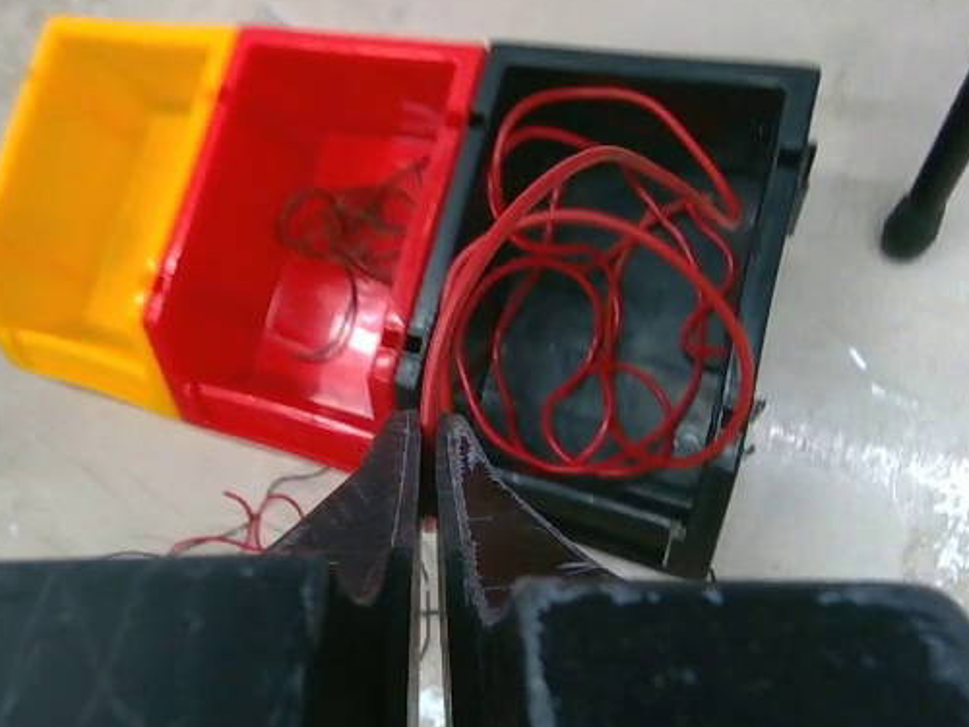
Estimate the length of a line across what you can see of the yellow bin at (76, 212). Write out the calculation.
True size ≈ 17.9 cm
Edges: (59, 378), (116, 22)
Apparent size = √((116 − 59)² + (378 − 22)²) = 361 px
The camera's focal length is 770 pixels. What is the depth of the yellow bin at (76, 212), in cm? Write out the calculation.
Depth = focal length × true size ÷ apparent size = 770 × 17.9 ÷ 361 = 38.2 cm
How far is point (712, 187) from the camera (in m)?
0.318
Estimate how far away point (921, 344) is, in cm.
29.4
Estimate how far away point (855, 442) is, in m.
0.294
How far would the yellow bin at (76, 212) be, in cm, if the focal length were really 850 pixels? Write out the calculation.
Depth = focal length × true size ÷ apparent size = 850 × 17.9 ÷ 361 = 42.1 cm
